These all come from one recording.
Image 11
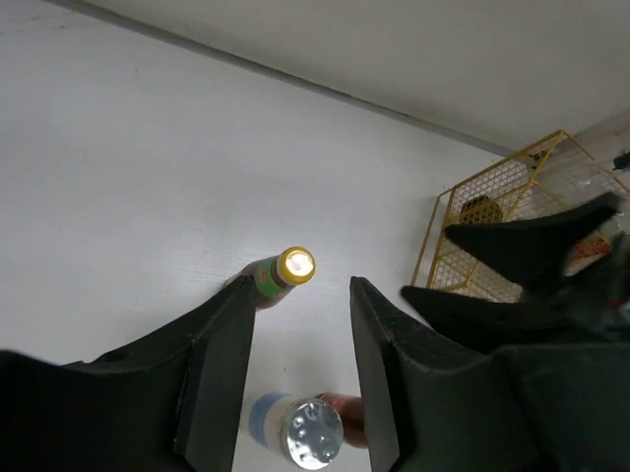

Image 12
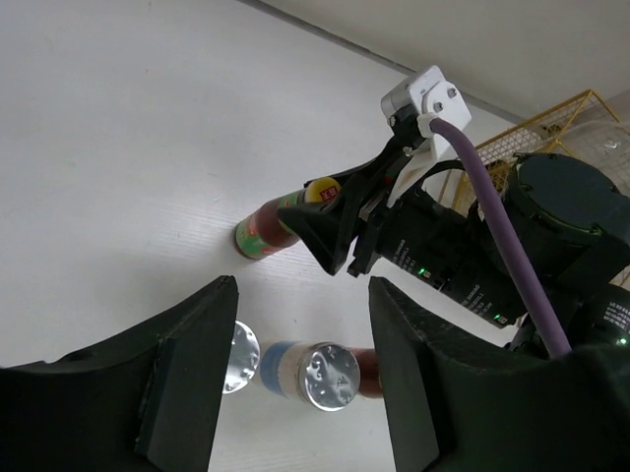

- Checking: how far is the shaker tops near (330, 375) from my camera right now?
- 0.337 metres
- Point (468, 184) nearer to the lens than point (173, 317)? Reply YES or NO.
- NO
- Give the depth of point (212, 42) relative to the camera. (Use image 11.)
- 0.570 metres
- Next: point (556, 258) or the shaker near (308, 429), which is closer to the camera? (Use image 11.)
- point (556, 258)
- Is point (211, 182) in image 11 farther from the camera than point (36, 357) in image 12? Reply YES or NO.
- YES
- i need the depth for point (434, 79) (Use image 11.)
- 0.664 metres
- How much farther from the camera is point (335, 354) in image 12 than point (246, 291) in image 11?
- 0.213 metres
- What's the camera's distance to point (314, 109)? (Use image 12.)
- 0.572 metres
